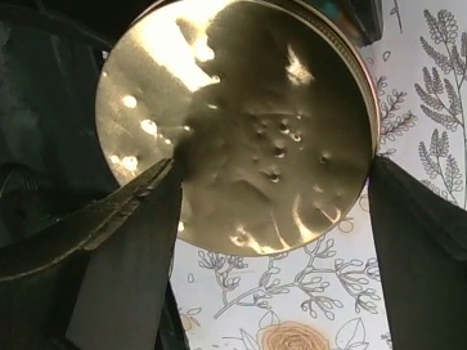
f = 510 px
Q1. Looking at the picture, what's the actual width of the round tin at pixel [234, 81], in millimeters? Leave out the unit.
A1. 80

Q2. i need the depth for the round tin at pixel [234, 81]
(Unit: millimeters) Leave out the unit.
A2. 137

